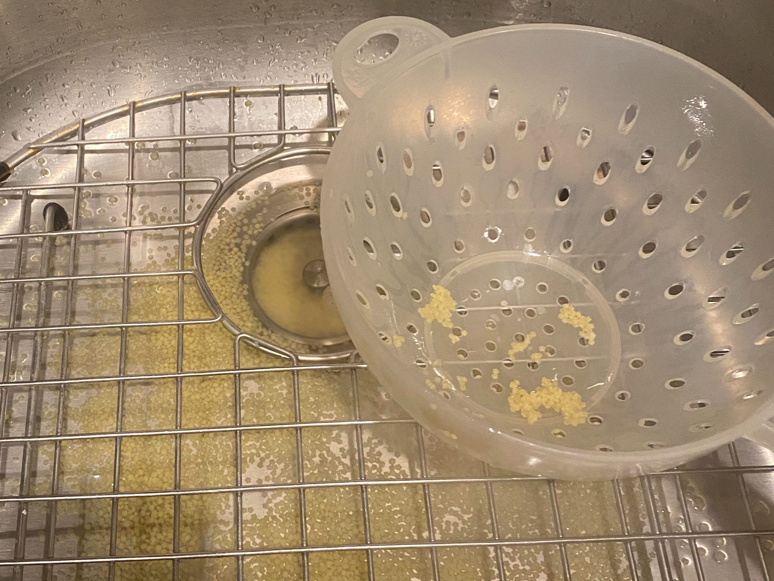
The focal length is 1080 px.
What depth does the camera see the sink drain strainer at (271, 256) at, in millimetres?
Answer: Roughly 516 millimetres.
